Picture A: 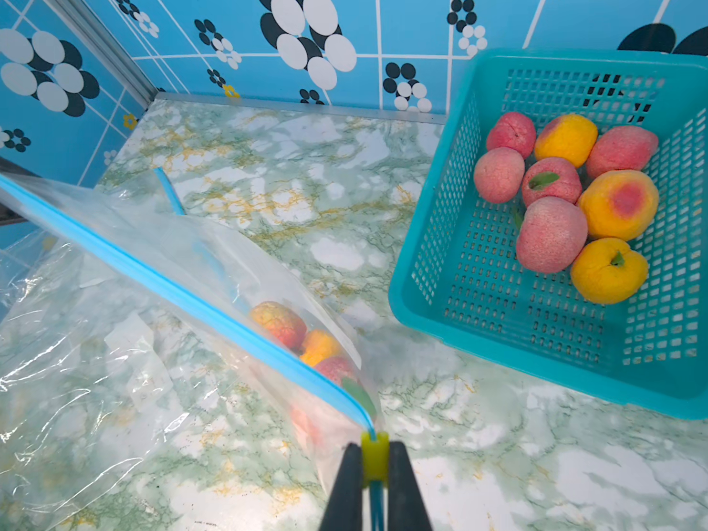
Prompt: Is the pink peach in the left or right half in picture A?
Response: right

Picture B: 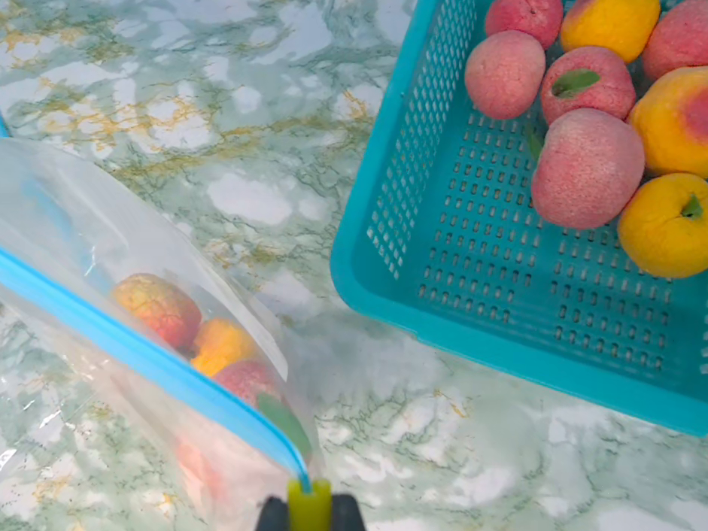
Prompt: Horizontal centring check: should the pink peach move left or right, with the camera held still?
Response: left

